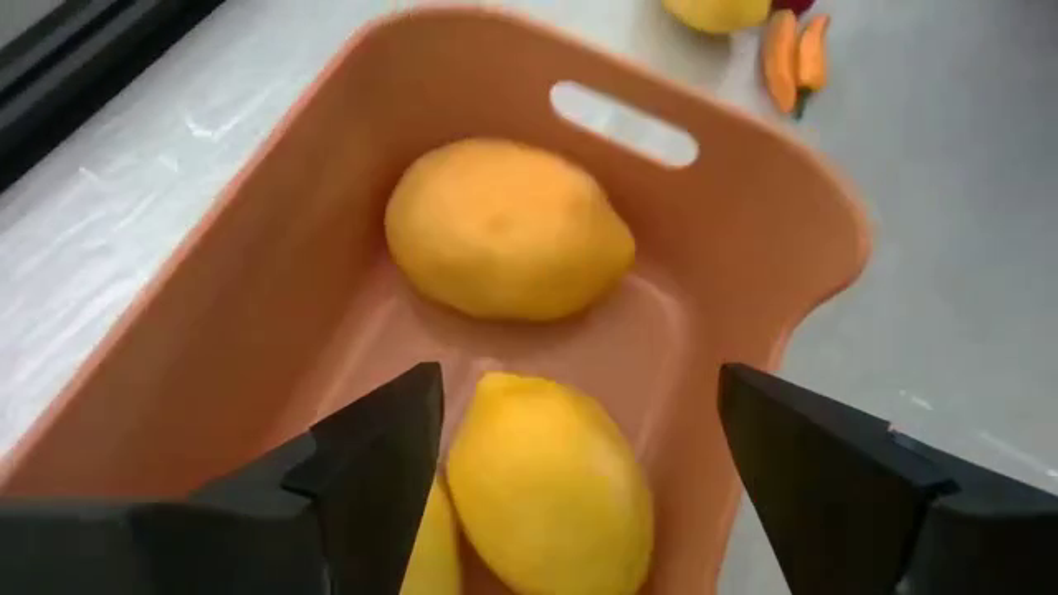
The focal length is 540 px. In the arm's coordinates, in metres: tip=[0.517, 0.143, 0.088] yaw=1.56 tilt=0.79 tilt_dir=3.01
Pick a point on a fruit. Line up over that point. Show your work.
Fruit: at (546, 473)
Going straight down, the gripper lands at: (559, 426)
Offset right in the picture ≈ -0.004 m
Offset up in the picture ≈ -0.012 m
Picture right, in the arm's axes = (cos(yaw), sin(yaw)) = (cos(1.56), sin(1.56)) = (0.011, 1.000)
Picture up, in the arm's axes = (-sin(yaw), cos(yaw)) = (-1.000, 0.011)
Move = offset right * picture right + offset up * picture up = -0.004 * (0.011, 1.000) + (-0.012) * (-1.000, 0.011) = (0.012, -0.004) m
Target = tip + move = (0.517, 0.143) + (0.012, -0.004) = (0.529, 0.139) m
Distance to move = sqrt(0.012^2 + (-0.004)^2) = 0.013 m
Lined up to begin with (within 0.02 m)? 0.013 < 0.02, so yes
